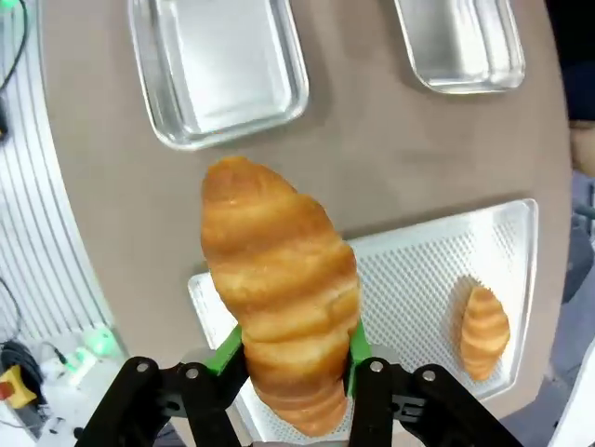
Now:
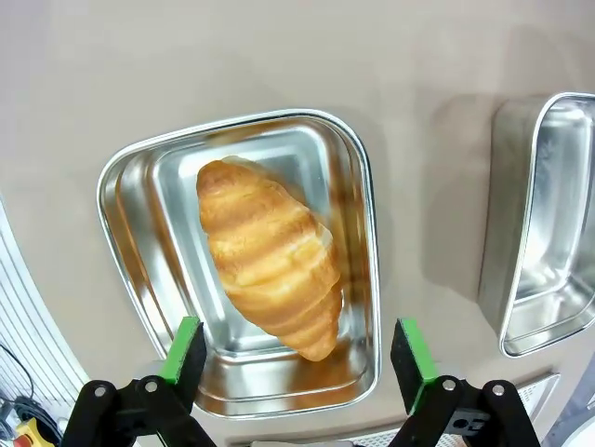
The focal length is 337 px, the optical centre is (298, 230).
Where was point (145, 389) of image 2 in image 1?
on the gripper
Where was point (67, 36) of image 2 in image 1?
out of view
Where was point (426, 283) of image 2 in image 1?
[349, 59]
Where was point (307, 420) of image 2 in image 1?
hidden
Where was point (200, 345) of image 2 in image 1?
on the gripper
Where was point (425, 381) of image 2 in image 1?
on the gripper
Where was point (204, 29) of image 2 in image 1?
out of view
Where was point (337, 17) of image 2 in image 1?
out of view
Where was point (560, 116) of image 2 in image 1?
out of view
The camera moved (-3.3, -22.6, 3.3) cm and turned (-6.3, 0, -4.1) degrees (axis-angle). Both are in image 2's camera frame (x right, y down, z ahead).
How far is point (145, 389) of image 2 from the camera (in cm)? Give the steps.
Same point in image 1: it moves with the camera, so can't triangulate
Depth: about 8.8 cm
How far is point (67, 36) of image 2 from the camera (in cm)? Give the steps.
Same point in image 1: out of view, so can't triangulate
Depth: about 15.2 cm
